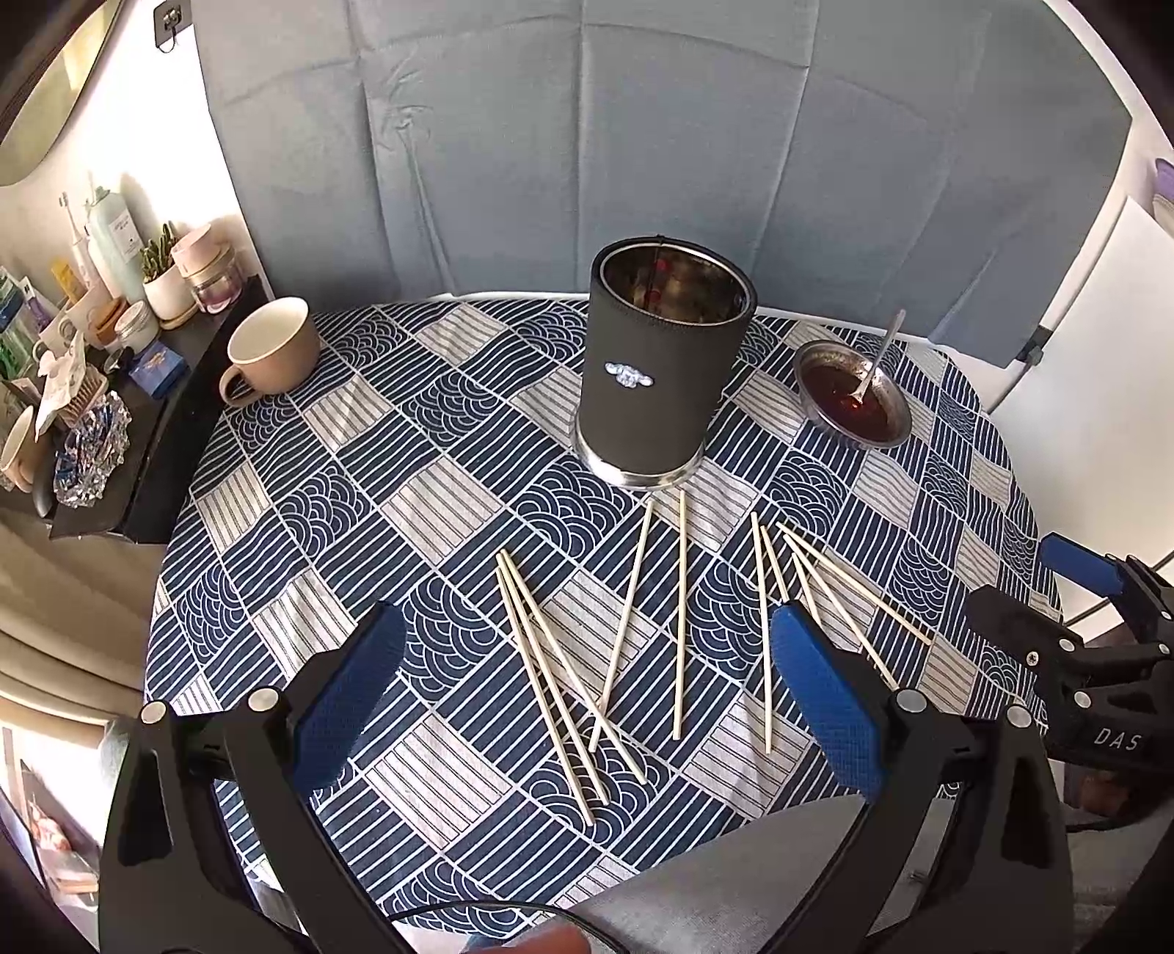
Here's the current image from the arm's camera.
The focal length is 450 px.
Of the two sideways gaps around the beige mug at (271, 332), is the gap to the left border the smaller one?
yes

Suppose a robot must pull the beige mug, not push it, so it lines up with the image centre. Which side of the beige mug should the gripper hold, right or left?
right

